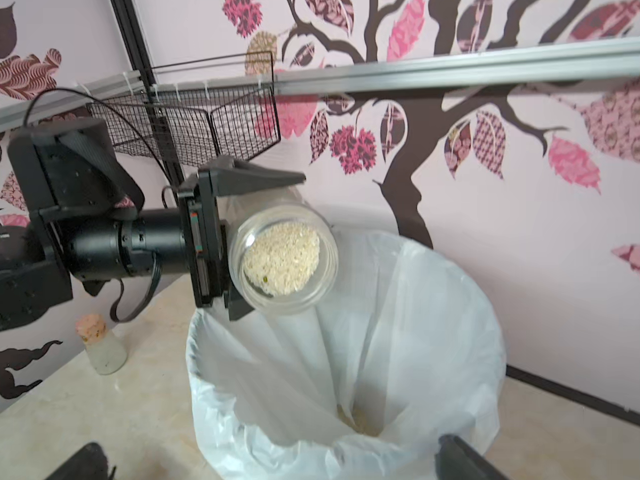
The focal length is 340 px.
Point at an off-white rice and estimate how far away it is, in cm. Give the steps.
Position in the image: (282, 253)
Edges: (261, 289), (305, 225)
Apparent size = √((305 − 261)² + (289 − 225)²) = 78 px
Actual size ≈ 5.8 cm
Depth = focal length × actual size ÷ apparent size = 340 × 5.8 ÷ 78 = 25.3 cm
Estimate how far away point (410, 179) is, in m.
0.548
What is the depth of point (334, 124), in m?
0.578
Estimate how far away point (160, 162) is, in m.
0.827
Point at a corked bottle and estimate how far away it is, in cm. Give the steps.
Position in the image: (104, 348)
Edges: (87, 314), (115, 370)
Apparent size = √((115 − 87)² + (370 − 314)²) = 63 px
Actual size ≈ 11.9 cm
Depth = focal length × actual size ÷ apparent size = 340 × 11.9 ÷ 63 = 64.2 cm
